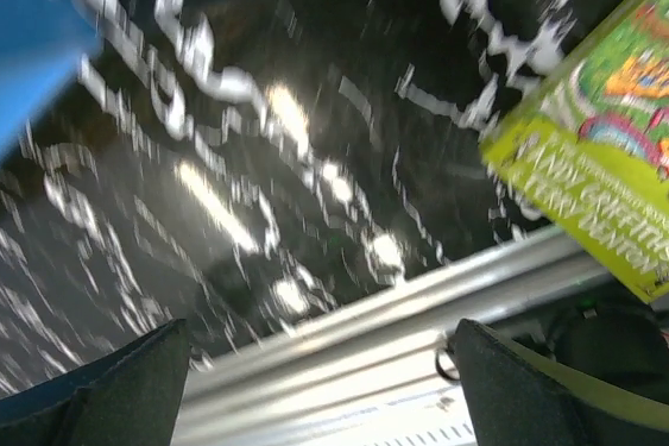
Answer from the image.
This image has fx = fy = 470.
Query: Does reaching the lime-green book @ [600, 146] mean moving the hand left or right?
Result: Right.
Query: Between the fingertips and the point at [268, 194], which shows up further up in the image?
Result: The point at [268, 194].
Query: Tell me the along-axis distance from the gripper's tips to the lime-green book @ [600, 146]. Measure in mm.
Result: 110 mm.
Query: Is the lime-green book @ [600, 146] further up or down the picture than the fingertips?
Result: Up.
